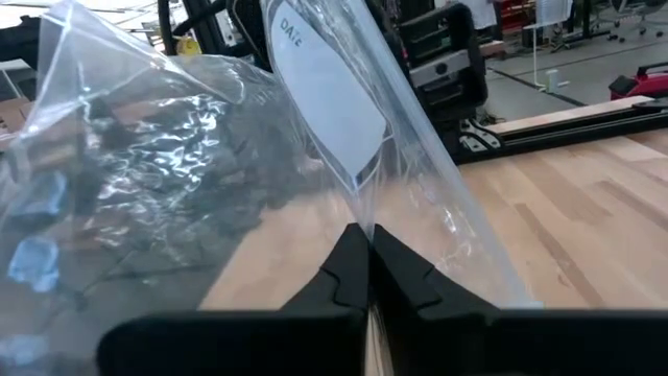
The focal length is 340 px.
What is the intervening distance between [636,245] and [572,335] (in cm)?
40.4

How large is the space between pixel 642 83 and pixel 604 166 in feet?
7.264

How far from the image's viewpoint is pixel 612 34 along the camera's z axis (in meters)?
4.212

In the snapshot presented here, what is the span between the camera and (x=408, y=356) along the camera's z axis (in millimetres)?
65

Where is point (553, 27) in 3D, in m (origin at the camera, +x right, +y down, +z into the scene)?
(2.743, -1.978, 4.208)

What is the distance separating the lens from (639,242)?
0.332m

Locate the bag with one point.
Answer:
(209,166)

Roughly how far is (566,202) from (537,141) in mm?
188

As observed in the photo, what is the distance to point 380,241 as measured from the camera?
0.091 m

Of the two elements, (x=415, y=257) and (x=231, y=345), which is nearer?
(x=231, y=345)

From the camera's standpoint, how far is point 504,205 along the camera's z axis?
1.491 ft

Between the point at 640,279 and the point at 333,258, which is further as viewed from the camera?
the point at 640,279

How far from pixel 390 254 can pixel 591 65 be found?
14.695ft

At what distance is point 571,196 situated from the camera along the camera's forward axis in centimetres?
43.3

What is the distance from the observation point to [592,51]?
3.960 meters

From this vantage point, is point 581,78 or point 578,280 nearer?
point 578,280

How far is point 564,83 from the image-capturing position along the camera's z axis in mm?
3170

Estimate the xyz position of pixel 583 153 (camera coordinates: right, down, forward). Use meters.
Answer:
(0.391, -0.052, 0.527)
